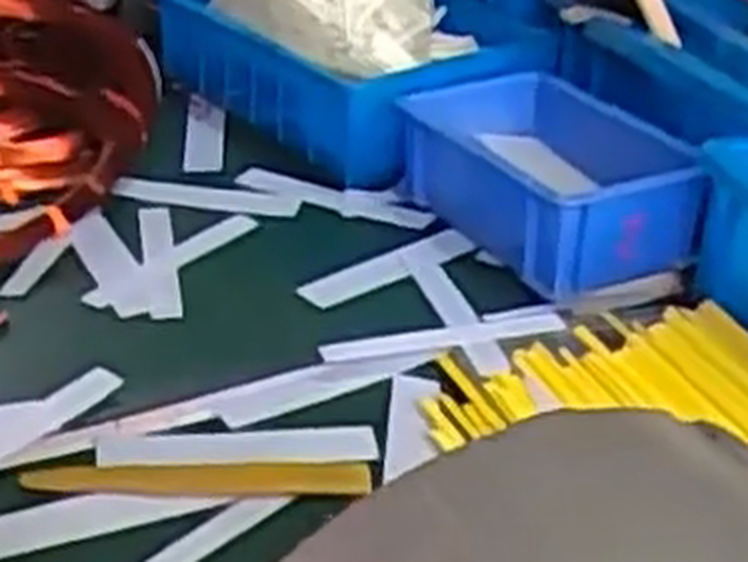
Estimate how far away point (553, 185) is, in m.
0.66
